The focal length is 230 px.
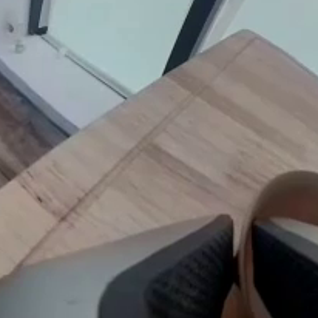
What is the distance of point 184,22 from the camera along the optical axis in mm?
709

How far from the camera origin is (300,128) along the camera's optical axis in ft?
0.75

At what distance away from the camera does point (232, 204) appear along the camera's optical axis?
0.15 meters

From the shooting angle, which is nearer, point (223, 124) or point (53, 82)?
point (223, 124)

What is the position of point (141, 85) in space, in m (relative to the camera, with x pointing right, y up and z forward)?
(-0.091, 0.330, 1.061)

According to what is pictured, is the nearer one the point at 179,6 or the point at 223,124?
the point at 223,124

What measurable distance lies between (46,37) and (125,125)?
138.8 centimetres

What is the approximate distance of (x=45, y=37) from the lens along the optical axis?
1.23m

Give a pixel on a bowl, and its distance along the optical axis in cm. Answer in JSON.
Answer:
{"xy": [309, 203], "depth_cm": 11.1}

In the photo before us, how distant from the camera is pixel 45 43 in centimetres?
120.0

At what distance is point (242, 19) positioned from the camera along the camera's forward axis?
68.4 centimetres

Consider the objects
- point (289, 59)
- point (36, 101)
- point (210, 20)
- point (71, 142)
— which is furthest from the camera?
point (36, 101)

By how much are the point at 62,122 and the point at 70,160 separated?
942 millimetres

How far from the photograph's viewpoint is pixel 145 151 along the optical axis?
0.508 feet

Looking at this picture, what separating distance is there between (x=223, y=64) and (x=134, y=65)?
822 millimetres

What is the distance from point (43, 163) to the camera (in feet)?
0.43

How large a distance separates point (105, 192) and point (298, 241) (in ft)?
0.31

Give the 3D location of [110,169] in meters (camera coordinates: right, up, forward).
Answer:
(-0.028, -0.006, 0.140)
